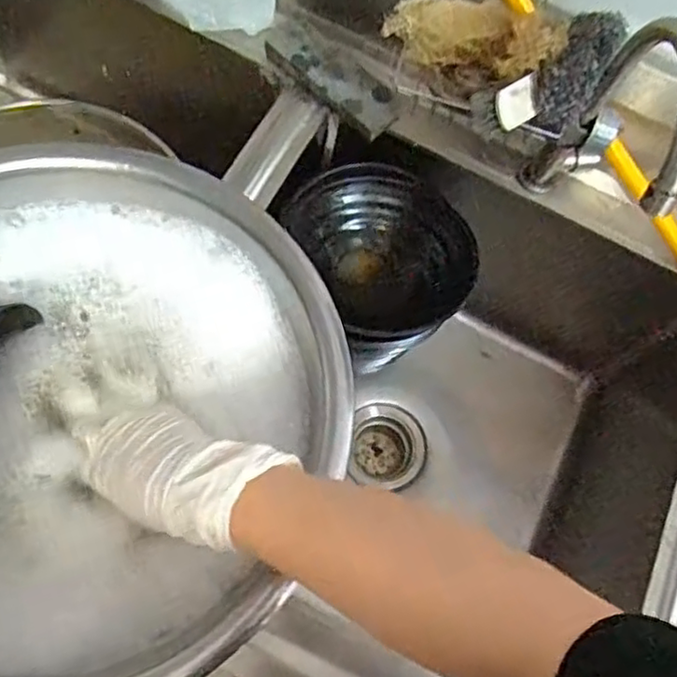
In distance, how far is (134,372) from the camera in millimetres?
498

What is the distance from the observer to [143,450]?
445 mm

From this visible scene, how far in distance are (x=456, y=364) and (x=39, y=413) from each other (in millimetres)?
842

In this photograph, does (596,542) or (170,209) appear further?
(596,542)

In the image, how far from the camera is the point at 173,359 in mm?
501

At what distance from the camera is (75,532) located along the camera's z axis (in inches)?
18.10

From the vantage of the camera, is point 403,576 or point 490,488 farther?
point 490,488

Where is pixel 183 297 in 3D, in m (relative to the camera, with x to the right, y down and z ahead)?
(-0.118, -0.031, 0.516)

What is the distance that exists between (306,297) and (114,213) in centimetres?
17.5

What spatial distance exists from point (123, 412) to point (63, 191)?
18.6 centimetres

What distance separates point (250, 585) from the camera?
430 mm

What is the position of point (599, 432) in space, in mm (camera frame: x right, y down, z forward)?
(324, 117, 844)

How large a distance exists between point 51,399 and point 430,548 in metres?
0.31

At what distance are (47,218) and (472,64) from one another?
0.39 meters

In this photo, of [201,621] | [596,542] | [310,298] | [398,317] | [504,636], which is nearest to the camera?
[504,636]

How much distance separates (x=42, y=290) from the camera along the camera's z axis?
0.51 meters

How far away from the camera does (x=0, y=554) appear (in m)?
0.44

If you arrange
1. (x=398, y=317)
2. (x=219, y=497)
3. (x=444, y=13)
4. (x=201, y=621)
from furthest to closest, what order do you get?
(x=398, y=317)
(x=444, y=13)
(x=201, y=621)
(x=219, y=497)

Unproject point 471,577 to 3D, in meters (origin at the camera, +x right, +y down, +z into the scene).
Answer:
(0.060, 0.109, 0.311)

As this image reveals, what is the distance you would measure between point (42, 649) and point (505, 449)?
91.5 cm

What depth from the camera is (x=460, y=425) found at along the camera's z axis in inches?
48.44

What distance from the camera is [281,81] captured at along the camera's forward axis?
717mm

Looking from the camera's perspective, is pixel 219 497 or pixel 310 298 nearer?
pixel 219 497
